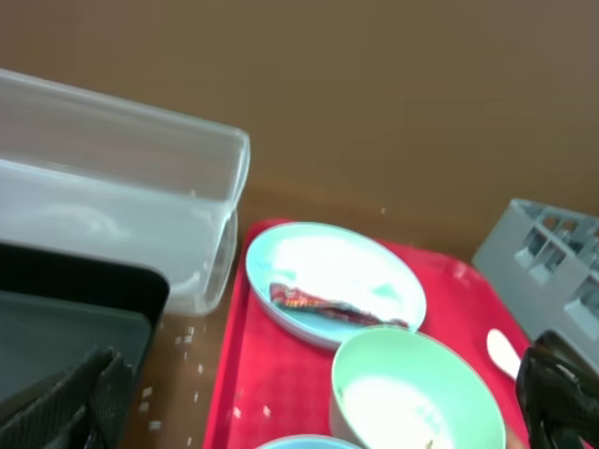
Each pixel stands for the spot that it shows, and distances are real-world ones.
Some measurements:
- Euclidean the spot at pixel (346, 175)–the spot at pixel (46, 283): 42.7 cm.
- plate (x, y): (337, 281)
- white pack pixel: Not visible.
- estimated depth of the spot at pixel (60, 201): 29.1 cm.
